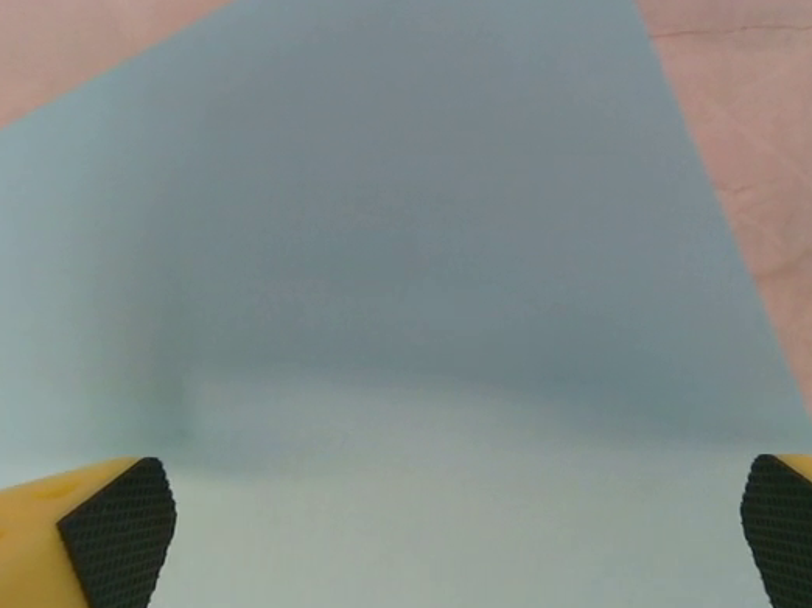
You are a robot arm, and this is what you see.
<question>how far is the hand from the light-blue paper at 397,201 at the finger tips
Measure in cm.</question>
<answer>I'd put it at 4.6 centimetres.</answer>
